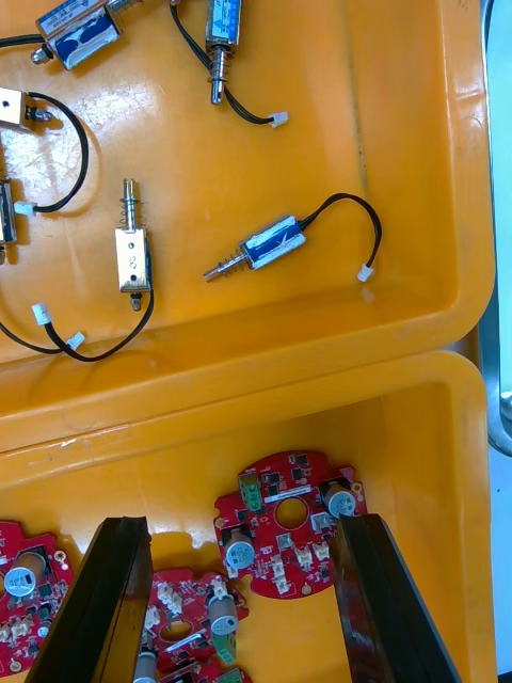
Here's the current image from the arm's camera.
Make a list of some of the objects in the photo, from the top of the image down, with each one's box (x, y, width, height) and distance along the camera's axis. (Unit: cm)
1. yellow plastic tray: [0, 0, 494, 450], 18.5 cm
2. small metal solenoid: [206, 0, 36, 106], 17.4 cm
3. small metal solenoid: [32, 0, 110, 70], 16.9 cm
4. small metal solenoid: [115, 179, 36, 133], 19.7 cm
5. small metal solenoid: [204, 216, 102, 66], 20.3 cm
6. yellow plastic tray: [0, 352, 496, 331], 22.3 cm
7. red circuit board: [214, 450, 153, 150], 24.8 cm
8. red circuit board: [0, 521, 73, 156], 23.1 cm
9. red circuit board: [146, 568, 103, 105], 26.3 cm
10. red circuit board: [159, 657, 93, 26], 26.9 cm

